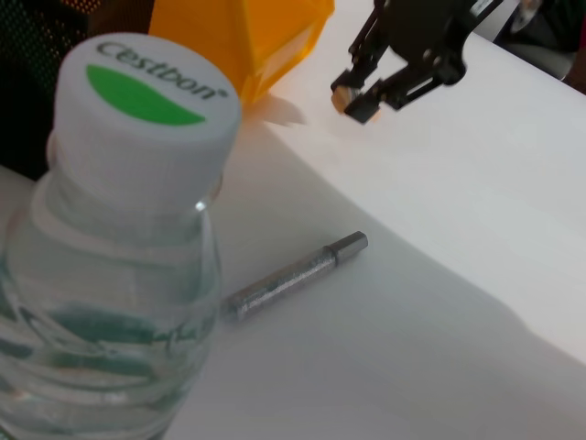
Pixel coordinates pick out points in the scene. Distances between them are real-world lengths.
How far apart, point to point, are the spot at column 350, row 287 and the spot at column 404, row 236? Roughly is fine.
7 cm.

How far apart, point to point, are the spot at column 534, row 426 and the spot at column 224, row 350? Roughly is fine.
18 cm.

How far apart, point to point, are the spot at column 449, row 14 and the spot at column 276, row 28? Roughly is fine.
12 cm.

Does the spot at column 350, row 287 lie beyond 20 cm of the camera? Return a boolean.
True

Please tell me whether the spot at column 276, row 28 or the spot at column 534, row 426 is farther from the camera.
The spot at column 276, row 28.

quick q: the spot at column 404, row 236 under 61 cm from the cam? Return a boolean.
True

